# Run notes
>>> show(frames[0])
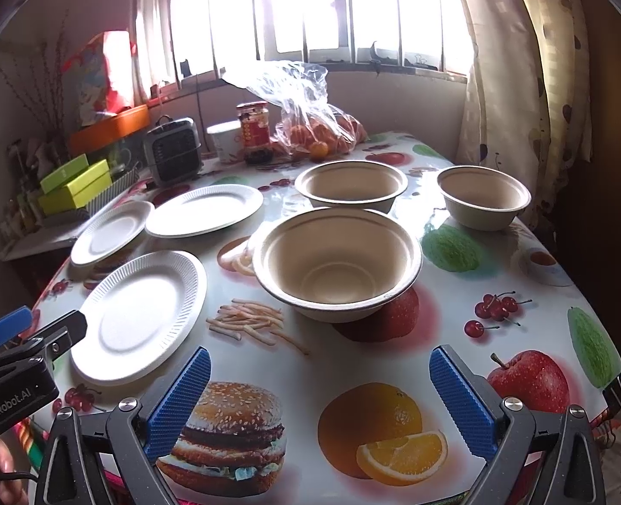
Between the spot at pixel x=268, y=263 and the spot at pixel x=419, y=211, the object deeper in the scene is the spot at pixel x=419, y=211.
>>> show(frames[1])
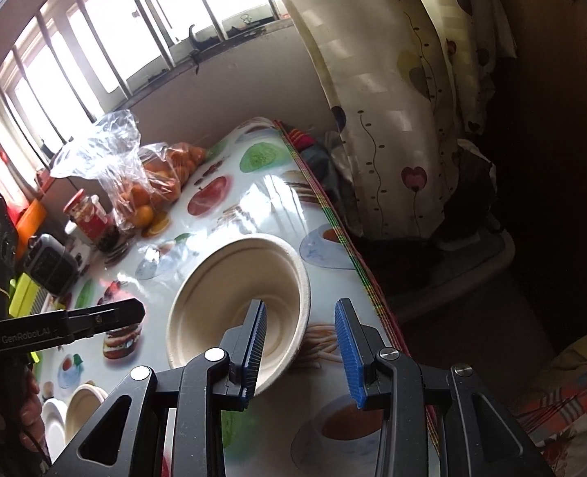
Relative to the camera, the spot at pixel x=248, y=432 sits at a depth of 147 mm.
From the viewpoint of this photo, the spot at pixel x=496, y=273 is 462 mm away.
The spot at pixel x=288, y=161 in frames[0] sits 529 mm from the camera.
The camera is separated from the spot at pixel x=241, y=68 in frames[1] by 483 mm.
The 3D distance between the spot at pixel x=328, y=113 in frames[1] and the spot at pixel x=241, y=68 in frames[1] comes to 247 mm.
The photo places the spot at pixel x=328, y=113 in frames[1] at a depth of 589 mm.
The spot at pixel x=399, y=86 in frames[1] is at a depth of 268 mm.
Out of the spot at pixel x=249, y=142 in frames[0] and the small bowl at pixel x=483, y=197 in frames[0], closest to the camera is the small bowl at pixel x=483, y=197 in frames[0].
